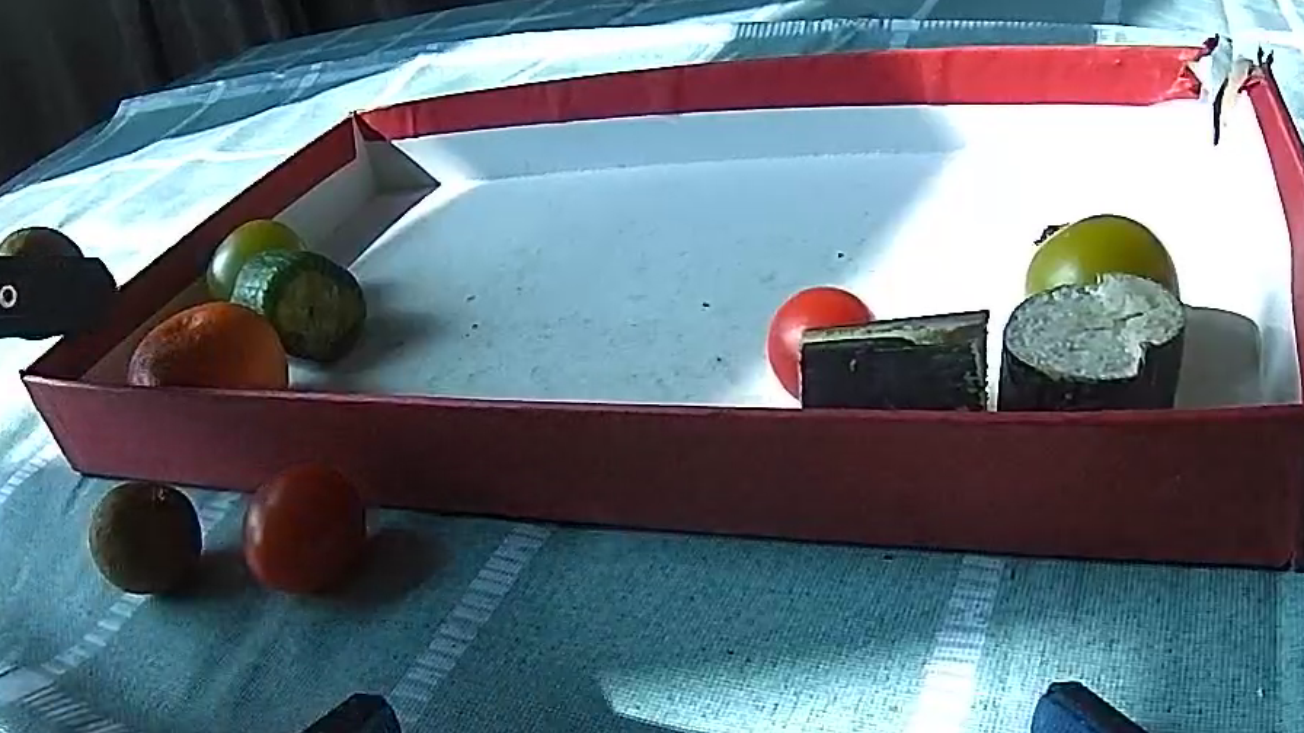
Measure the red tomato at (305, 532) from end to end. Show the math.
Real span ≈ 2.7 cm
Edge pixels: (305, 464), (305, 595)
Span in pixels = 595 - 464 = 131 px
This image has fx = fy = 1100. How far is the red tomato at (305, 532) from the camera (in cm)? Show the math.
Depth = focal length * real span / span in pixels = 1100 * 2.7 / 131 = 22.7 cm
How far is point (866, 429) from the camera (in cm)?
18.0
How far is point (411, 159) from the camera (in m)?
0.40
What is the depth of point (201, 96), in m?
0.64
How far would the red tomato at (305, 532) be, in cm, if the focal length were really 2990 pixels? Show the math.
Depth = focal length * real span / span in pixels = 2990 * 2.7 / 131 = 61.6 cm
